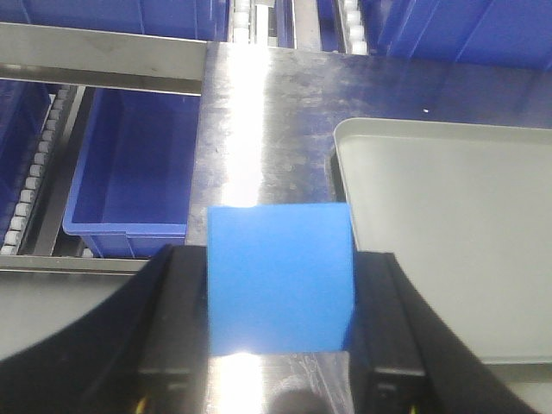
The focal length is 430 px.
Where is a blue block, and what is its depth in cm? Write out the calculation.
Pixel: (280, 288)
Edges: (278, 205), (282, 352)
Size in pixels = √((282 − 278)² + (352 − 205)²) = 147 px
Physical size ≈ 3.6 cm
Distance = focal length × physical size / size in pixels = 430 × 3.6 / 147 = 10.5 cm
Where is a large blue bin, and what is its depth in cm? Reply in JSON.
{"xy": [186, 19], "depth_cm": 52.0}
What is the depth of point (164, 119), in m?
1.232
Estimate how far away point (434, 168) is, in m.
0.417
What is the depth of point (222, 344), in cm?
10.2
